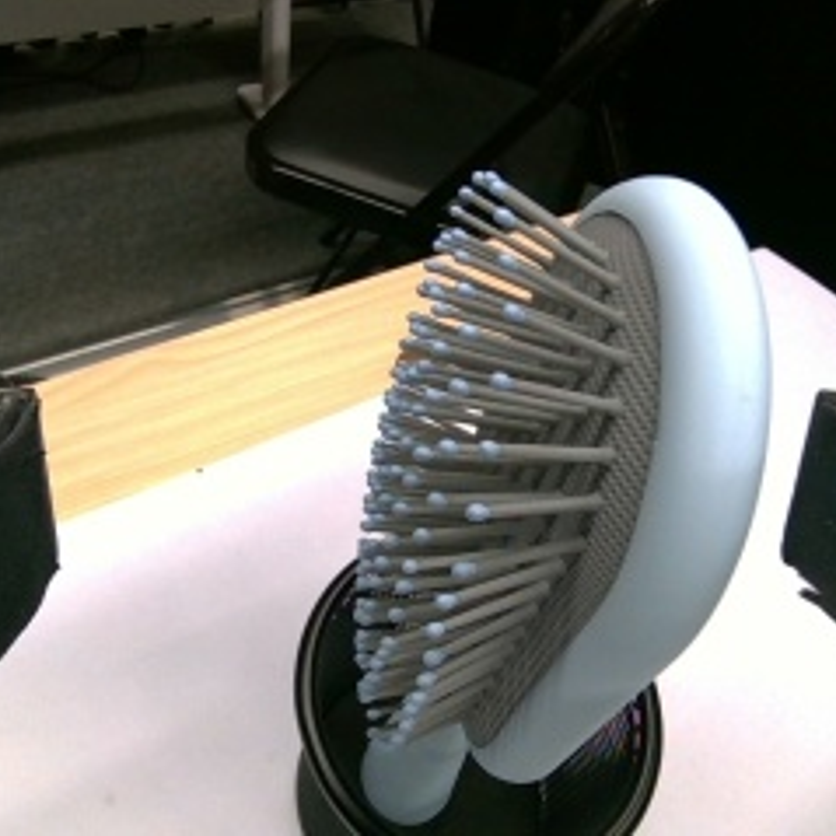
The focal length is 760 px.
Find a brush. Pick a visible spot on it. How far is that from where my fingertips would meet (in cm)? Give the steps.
Where the fingertips would meet: pixel (437, 429), depth ≈ 11.2 cm
Brush: pixel (564, 477), depth ≈ 9.7 cm
Forward = object depth - fingertip depth = 9.7 - 11.2 = -1.5 cm
Right of the fingertips ≈ 1.5 cm
Down from the fingertips ≈ 0.6 cm
Distance = √(forward² + right² + down²) = √((-1.5)² + 1.5² + 0.6²) = 2.2 cm
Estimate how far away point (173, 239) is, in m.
1.417
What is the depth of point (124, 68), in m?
1.789
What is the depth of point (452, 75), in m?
1.052
